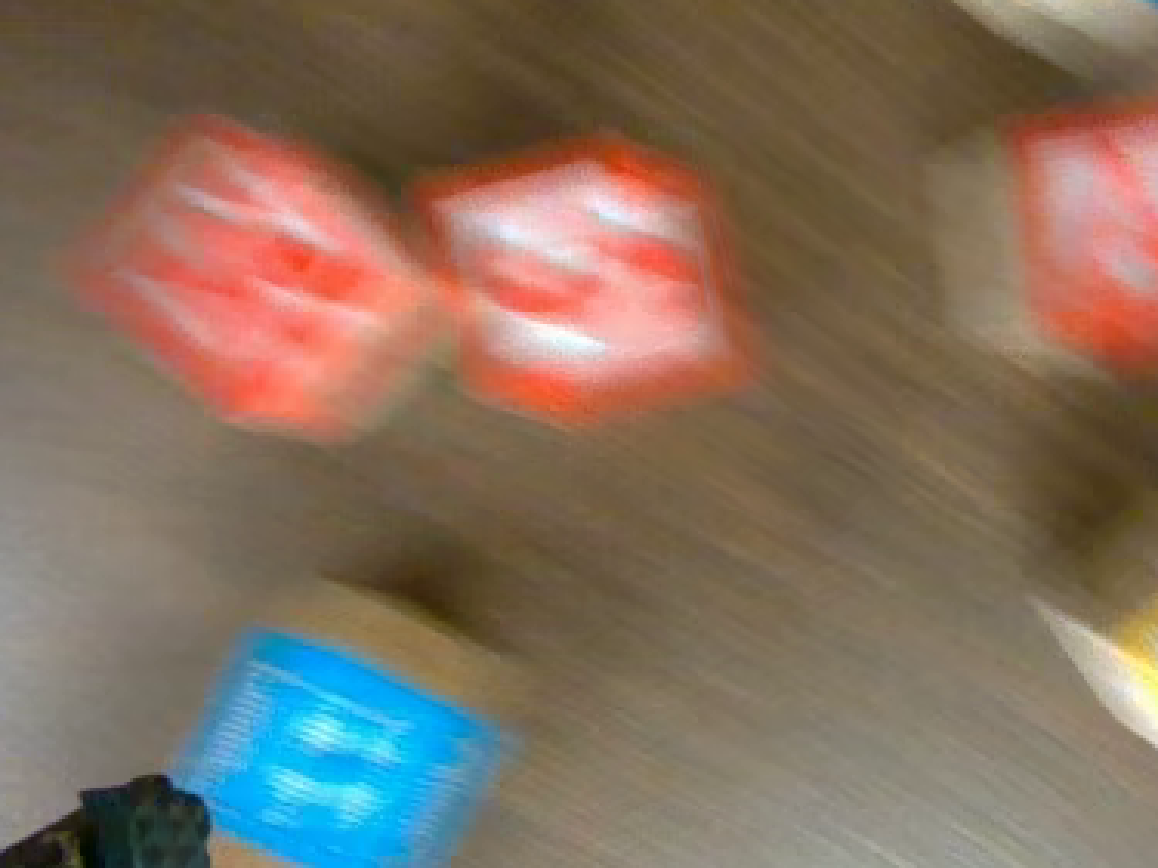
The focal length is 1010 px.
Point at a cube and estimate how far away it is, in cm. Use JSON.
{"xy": [248, 270], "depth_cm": 13.5}
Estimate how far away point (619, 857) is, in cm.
17.9
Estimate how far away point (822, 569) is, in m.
0.176
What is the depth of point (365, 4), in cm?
16.0
